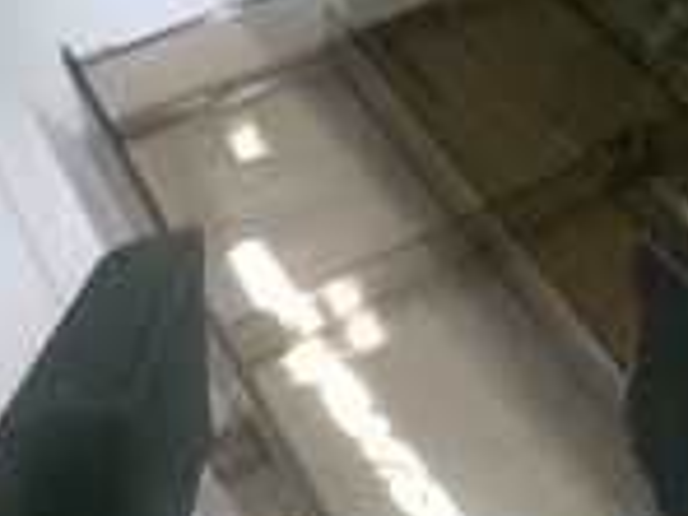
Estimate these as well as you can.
In this photo, does the spot at pixel [597, 141] lie less than 15 inches from the point the shot was taken from?
yes
distance camera the spot at pixel [406, 192]
Use inches.
Maybe 9.4 inches.
How far back from the lens is the spot at pixel [541, 16], in inches?
That's 7.6 inches.
What depth would a depth sensor at the camera report for the spot at pixel [192, 155], in inches?
Looks like 9.7 inches.
